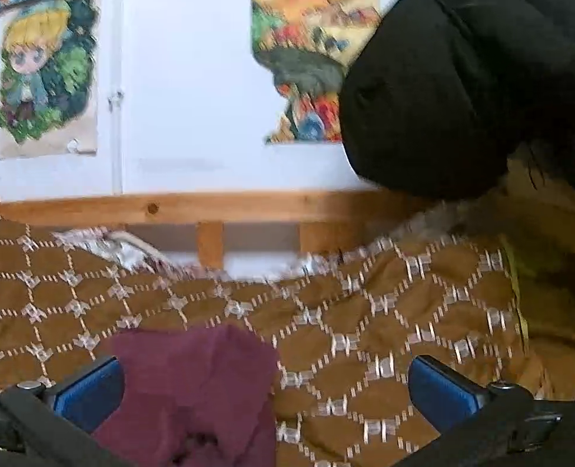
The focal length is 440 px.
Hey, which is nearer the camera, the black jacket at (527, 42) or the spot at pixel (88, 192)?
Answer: the black jacket at (527, 42)
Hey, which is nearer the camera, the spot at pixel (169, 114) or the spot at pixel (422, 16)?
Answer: the spot at pixel (422, 16)
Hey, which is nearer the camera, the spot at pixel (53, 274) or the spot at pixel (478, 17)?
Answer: the spot at pixel (478, 17)
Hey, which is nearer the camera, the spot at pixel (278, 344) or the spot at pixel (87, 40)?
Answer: the spot at pixel (278, 344)
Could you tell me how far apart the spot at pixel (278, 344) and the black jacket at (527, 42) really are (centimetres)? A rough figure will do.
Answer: approximately 46 cm
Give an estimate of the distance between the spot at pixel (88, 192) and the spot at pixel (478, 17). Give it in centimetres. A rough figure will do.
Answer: approximately 79 cm
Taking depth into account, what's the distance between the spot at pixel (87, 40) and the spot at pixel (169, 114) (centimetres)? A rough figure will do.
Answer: approximately 26 cm
